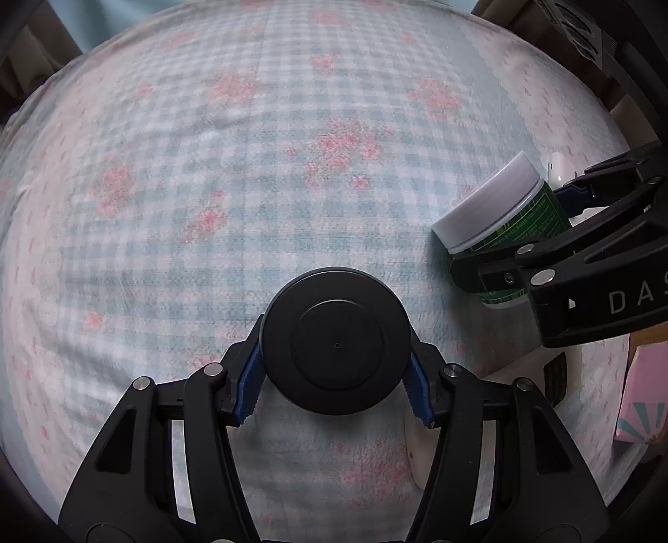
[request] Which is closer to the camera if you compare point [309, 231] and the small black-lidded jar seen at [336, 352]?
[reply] The small black-lidded jar seen at [336, 352]
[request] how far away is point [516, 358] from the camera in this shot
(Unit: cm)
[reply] 13.1 centimetres
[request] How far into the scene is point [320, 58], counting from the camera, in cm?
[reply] 17.4 centimetres
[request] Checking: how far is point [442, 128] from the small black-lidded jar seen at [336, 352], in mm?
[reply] 176 millimetres
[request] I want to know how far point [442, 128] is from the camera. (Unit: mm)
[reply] 166 millimetres
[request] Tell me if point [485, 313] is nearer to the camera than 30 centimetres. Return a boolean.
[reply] True
